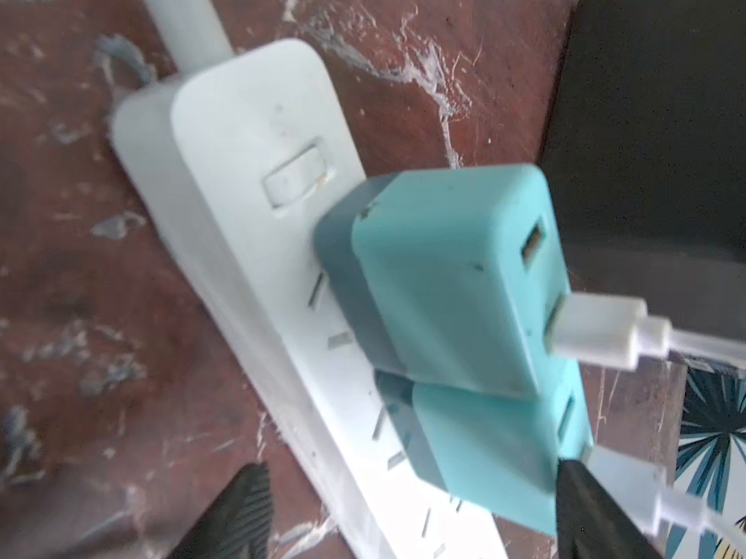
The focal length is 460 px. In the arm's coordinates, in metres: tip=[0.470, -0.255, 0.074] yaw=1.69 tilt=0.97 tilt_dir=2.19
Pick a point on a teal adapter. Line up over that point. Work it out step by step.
Teal adapter: at (436, 248)
Going straight down, the gripper lands at: (328, 439)
Gap right in the picture ≈ -0.006 m (measured parallel to the ground, though from here the point appears right of the landing spot)
Gap up in the picture ≈ 0.046 m
Picture right, in the arm's axes = (cos(yaw), sin(yaw)) = (cos(1.69), sin(1.69)) = (-0.119, 0.993)
Picture up, in the arm's axes = (-sin(yaw), cos(yaw)) = (-0.993, -0.119)
Move = gap right × picture right + gap up × picture up = -0.006 × (-0.119, 0.993) + 0.046 × (-0.993, -0.119) = (-0.045, -0.011) m
Goal = tip + move = (0.470, -0.255) + (-0.045, -0.011) = (0.425, -0.266) m
Length of the move = √((-0.045)² + (-0.011)²) = 0.046 m
Already lined up (within 0.02 m)? 0.046 ≥ 0.02, so no
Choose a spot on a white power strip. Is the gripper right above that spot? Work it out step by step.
White power strip: at (235, 150)
Going straight down, the gripper lands at: (328, 439)
Gap right in the picture ≈ -0.024 m
Gap up in the picture ≈ 0.063 m
Picture right, in the arm's axes = (cos(yaw), sin(yaw)) = (cos(1.69), sin(1.69)) = (-0.119, 0.993)
Picture up, in the arm's axes = (-sin(yaw), cos(yaw)) = (-0.993, -0.119)
Move = gap right × picture right + gap up × picture up = -0.024 × (-0.119, 0.993) + 0.063 × (-0.993, -0.119) = (-0.060, -0.031) m
Goal = tip + move = (0.470, -0.255) + (-0.060, -0.031) = (0.410, -0.286) m
Length of the move = √((-0.060)² + (-0.031)²) = 0.068 m
Lined up (within 0.02 m)? 0.068 ≥ 0.02, so no
